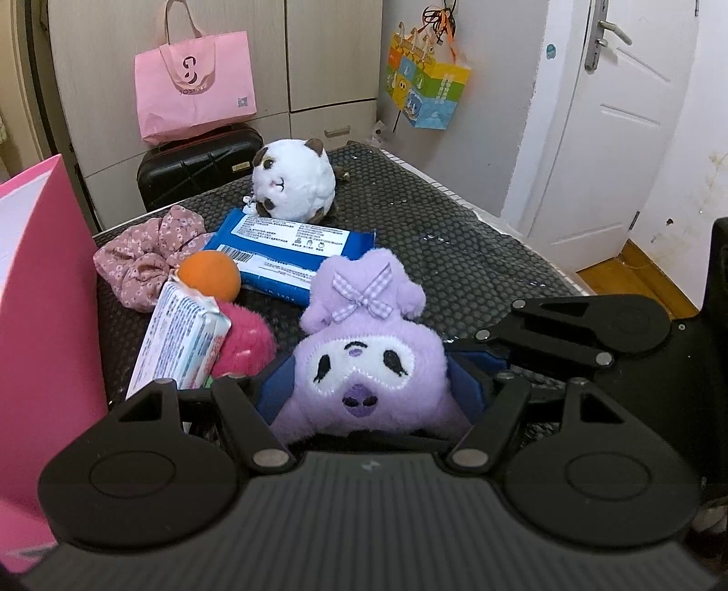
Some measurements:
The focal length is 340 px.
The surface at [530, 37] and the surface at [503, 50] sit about 8.4 centimetres from each other.
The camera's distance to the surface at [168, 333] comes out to 14.6 centimetres.
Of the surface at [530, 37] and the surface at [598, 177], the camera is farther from the surface at [598, 177].
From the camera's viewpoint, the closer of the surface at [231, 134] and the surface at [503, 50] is the surface at [503, 50].
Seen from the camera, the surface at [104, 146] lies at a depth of 69.7 centimetres.
